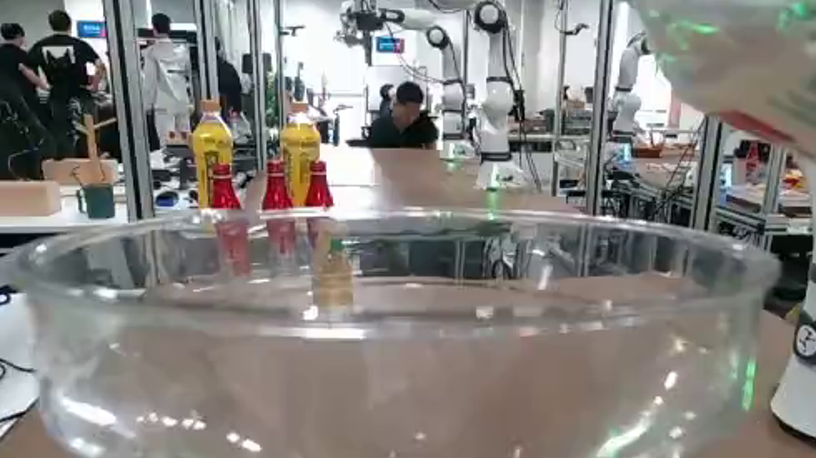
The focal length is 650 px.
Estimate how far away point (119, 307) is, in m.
0.085
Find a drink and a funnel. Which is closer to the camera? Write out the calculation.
Drink: at (210, 142), depth ≈ 101.4 cm
Funnel: at (247, 367), depth ≈ 8.1 cm
Depths: 8.1 < 101.4
Closer to the camera: funnel
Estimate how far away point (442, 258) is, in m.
0.215
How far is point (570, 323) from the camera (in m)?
0.083
